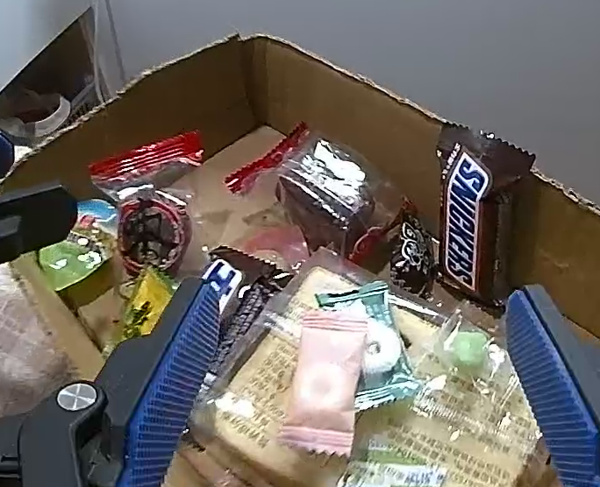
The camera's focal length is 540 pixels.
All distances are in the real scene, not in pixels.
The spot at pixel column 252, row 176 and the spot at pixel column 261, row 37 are 78 millimeters apart.
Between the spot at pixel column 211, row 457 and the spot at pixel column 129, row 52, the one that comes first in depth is the spot at pixel column 211, row 457.
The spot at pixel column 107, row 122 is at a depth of 253 millimeters.
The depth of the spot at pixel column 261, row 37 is 274 millimeters.
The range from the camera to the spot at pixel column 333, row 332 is 177 millimeters.
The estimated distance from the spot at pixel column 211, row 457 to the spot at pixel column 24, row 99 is 764 millimeters.
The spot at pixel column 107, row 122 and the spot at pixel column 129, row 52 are 602 millimeters apart.
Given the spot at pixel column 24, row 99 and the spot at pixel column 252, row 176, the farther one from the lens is the spot at pixel column 24, row 99.
